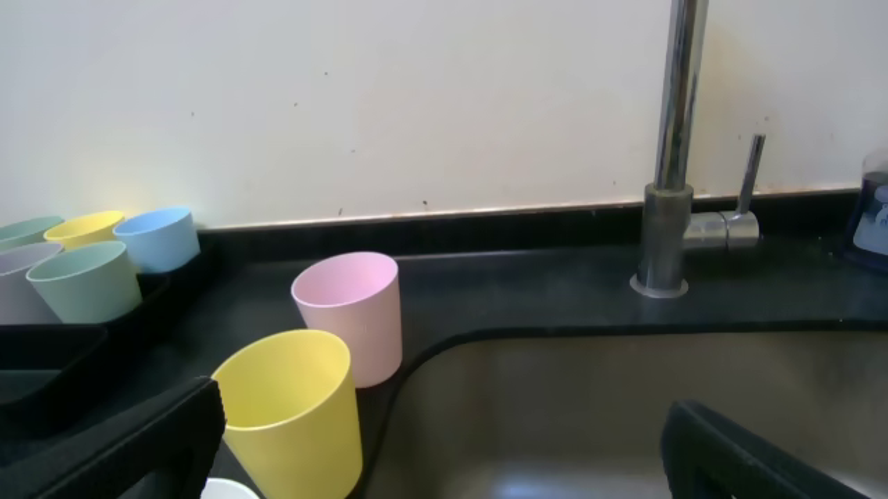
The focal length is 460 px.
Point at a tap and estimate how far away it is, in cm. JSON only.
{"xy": [676, 230], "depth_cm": 36.8}
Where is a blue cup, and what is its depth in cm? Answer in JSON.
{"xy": [158, 234], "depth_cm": 46.4}
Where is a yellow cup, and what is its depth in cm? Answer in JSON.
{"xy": [285, 380], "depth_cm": 26.7}
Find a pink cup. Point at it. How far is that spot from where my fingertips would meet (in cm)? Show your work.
Where the fingertips would meet: at (443, 393), depth ≈ 9.9 cm
Pink cup: at (328, 286), depth ≈ 34.5 cm
Ahead = object depth - fingertip depth = 34.5 - 9.9 = 24.6 cm
Right of the fingertips ≈ -8.7 cm
Down from the fingertips ≈ -0.6 cm
Straight-line distance = sqrt(ahead^2 + right^2 + down^2) = sqrt(24.6^2 + (-8.7)^2 + (-0.6)^2) = 26.1 cm
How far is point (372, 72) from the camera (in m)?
0.450
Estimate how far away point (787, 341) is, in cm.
35.1
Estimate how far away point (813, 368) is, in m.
0.356
